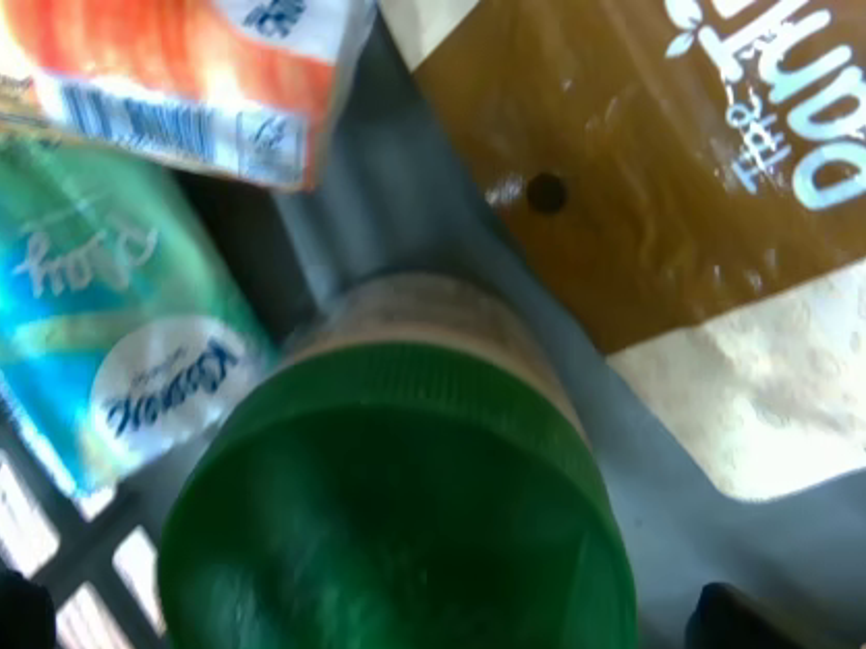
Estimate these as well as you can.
Query: What direction should the gripper shift laterally to get closer to the teal pack near (54, 239)?
a. right b. left
Result: b.
Query: Which vertical direction in the frame gets the orange pack near (197, 81) over to the teal pack near (54, 239)?
a. down b. up
Result: a.
Query: quick one: does the teal pack near (54, 239) move right or left to get to the orange pack near (197, 81)?
a. right b. left
Result: a.
